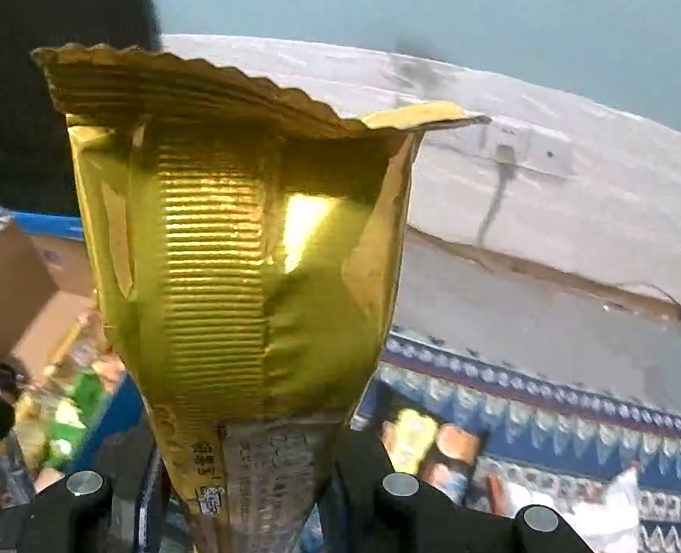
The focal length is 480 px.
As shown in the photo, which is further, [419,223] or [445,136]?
[419,223]

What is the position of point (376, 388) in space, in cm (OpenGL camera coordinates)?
(3.1, -9.1, -38.4)

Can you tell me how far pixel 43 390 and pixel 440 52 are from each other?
0.747 metres

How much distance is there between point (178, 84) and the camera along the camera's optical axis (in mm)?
47

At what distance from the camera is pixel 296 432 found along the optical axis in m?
0.069

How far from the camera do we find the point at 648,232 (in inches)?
31.58

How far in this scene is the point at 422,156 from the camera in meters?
0.890

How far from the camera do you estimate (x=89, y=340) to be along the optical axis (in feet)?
1.250

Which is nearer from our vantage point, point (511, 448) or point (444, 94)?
point (511, 448)

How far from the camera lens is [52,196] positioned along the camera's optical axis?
2.450 feet

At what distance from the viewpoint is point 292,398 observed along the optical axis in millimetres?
63

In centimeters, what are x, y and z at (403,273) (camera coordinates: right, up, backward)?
(13.2, 0.6, -98.6)

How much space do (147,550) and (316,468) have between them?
33 millimetres

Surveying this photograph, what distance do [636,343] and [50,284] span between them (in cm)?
105.6

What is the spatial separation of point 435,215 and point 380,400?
2.203 feet

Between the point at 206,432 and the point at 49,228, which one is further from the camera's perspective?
the point at 49,228

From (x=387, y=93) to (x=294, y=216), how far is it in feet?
2.743

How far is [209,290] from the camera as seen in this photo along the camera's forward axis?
5.5 centimetres

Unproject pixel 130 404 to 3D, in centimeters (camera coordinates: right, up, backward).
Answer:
(-13.0, -8.2, -27.1)

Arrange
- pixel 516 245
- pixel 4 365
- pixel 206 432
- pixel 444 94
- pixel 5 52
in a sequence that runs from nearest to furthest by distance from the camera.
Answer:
pixel 206 432
pixel 4 365
pixel 5 52
pixel 444 94
pixel 516 245

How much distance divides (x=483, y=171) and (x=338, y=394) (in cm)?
87.2

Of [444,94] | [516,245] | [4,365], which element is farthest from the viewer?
[516,245]

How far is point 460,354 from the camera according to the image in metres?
0.400
